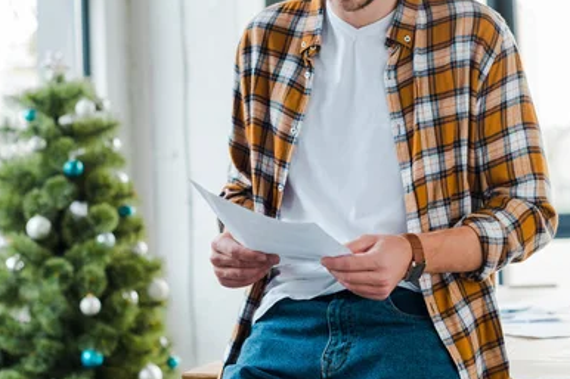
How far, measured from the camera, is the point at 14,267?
2800mm

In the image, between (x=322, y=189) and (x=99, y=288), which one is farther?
(x=99, y=288)

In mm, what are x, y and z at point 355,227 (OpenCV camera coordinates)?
(85, 46, 1293)

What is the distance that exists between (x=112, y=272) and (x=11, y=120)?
0.54 m

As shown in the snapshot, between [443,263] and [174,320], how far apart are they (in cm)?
306

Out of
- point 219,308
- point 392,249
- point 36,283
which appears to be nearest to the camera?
point 392,249

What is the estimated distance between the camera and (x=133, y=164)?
13.9 feet

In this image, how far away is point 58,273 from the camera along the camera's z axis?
2.79m

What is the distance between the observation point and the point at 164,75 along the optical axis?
4188 millimetres

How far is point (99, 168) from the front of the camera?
295 cm

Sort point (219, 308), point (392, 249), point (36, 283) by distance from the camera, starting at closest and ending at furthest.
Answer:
point (392, 249) → point (36, 283) → point (219, 308)

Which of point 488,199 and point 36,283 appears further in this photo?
point 36,283

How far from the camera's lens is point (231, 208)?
3.79 feet

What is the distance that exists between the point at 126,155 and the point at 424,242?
308cm

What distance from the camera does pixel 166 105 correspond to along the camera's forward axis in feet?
13.7

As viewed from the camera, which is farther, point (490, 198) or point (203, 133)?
point (203, 133)

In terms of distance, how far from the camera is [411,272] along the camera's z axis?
3.89 ft

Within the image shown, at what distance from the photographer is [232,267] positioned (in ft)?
4.25

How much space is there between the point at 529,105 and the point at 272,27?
37 cm

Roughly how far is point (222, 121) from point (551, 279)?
144cm

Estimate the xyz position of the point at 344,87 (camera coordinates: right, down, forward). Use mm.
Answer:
(76, -130, 1361)

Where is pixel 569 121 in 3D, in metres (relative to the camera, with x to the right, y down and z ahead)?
(1.14, -0.27, 4.26)

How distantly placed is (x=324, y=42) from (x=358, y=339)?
0.41 meters
